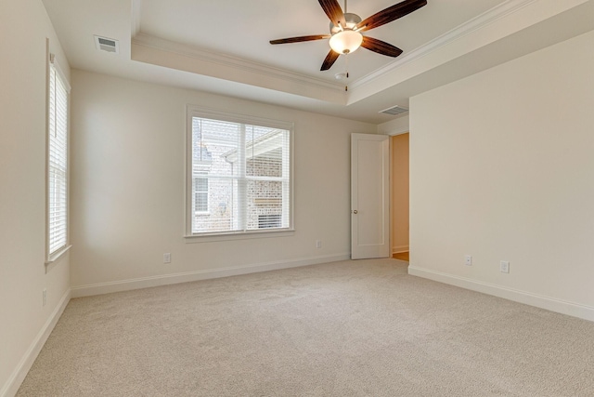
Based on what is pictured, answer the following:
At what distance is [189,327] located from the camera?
2592 millimetres

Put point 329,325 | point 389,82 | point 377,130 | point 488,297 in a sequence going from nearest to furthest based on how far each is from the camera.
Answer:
1. point 329,325
2. point 488,297
3. point 389,82
4. point 377,130

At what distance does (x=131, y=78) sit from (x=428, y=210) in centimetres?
437

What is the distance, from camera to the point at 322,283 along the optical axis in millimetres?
3980

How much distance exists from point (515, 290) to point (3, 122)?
4.58 metres

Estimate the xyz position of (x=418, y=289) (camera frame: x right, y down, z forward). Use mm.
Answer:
(1515, 1138, 3672)

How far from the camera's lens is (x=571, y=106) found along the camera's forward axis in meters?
2.84

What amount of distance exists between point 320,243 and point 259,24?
3510 mm

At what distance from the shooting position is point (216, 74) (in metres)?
3.71

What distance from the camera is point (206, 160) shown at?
4234 mm

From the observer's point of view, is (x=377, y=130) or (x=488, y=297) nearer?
(x=488, y=297)

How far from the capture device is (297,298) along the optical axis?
3.35 metres

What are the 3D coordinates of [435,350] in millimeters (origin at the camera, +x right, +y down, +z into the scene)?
(1036, 1129, 2191)

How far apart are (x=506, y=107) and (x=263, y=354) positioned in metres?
3.61

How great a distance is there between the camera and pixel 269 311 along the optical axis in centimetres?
296

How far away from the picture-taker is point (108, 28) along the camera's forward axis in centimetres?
268

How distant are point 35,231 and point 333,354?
7.73 feet

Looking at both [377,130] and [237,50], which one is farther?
[377,130]

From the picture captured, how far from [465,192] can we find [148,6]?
4088mm

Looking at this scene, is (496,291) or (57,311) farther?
(496,291)

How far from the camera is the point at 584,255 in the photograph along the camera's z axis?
9.09 ft

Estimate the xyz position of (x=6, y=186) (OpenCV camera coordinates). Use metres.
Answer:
(-1.66, -0.07, 1.67)

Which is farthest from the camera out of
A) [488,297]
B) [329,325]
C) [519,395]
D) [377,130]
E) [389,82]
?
[377,130]
